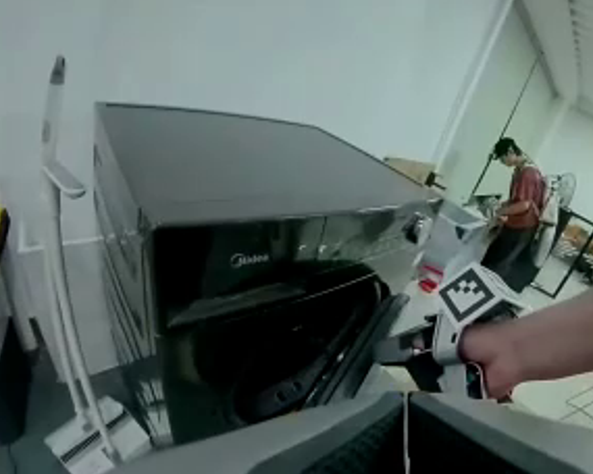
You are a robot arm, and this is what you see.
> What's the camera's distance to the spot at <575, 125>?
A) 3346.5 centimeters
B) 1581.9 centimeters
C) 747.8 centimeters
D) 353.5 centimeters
D
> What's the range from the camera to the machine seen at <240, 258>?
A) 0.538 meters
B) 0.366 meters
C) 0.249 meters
B
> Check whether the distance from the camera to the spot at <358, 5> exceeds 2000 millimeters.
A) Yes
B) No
B
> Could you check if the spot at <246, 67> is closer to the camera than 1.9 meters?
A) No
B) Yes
B
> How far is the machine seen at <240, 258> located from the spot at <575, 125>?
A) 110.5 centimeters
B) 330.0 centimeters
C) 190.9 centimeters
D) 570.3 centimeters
D
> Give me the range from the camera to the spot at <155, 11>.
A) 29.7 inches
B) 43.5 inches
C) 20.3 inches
A
